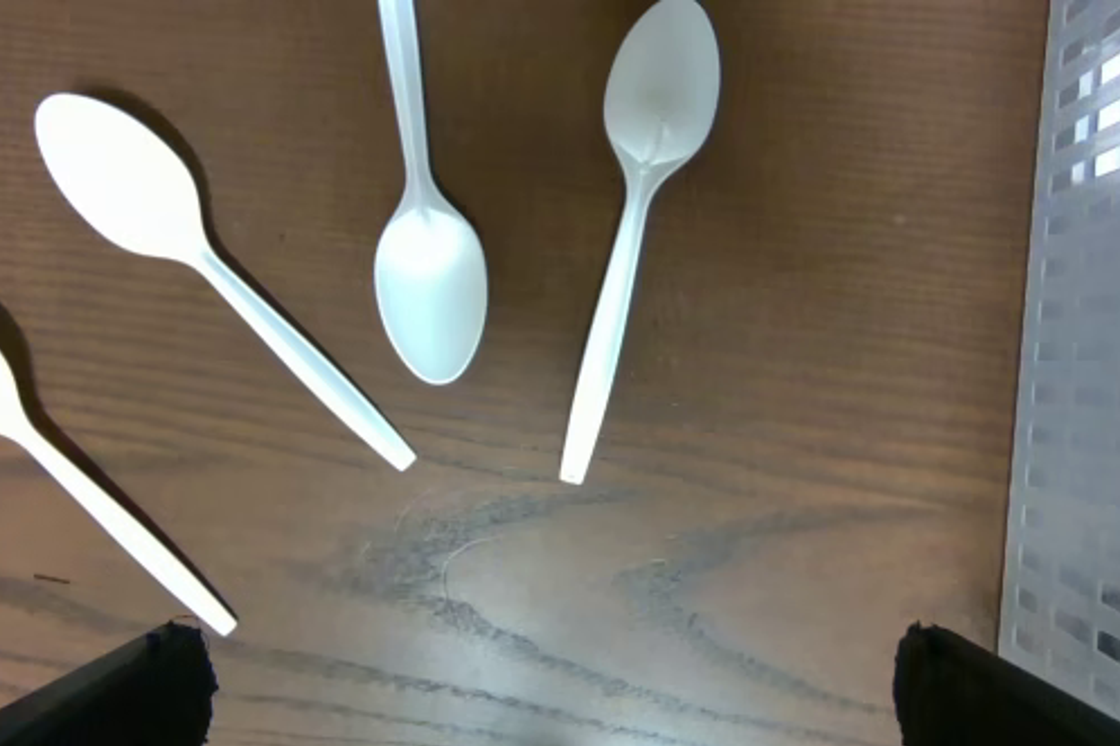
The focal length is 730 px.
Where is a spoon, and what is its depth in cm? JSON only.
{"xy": [120, 176], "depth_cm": 24.6}
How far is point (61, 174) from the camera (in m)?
0.24
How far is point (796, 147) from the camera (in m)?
0.25
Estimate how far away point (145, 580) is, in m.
0.26
